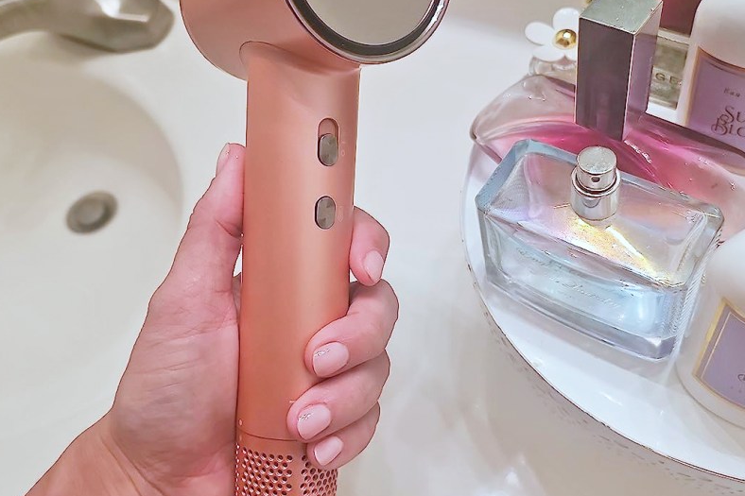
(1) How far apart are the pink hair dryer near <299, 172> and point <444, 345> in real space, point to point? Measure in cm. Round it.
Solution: 13 cm
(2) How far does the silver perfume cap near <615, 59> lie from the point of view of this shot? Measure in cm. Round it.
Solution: 43 cm
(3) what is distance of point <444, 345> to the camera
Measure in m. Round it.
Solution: 0.51 m
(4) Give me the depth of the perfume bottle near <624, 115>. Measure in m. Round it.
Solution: 0.45 m
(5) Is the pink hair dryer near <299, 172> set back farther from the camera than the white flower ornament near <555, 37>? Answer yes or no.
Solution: no
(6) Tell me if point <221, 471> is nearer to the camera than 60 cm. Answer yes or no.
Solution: yes
